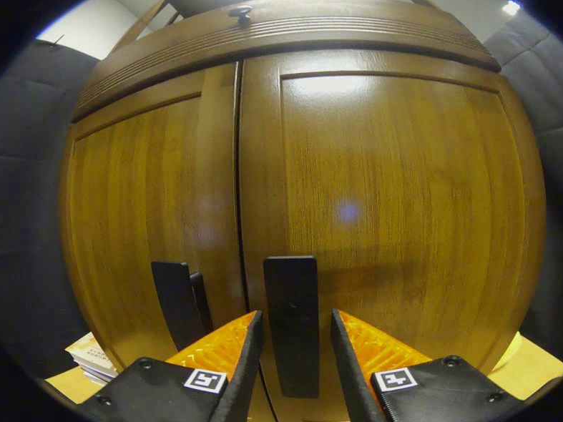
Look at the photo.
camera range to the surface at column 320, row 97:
5.8 in
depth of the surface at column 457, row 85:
4.9 in
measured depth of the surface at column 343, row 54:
5.7 in
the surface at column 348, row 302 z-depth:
5.8 in
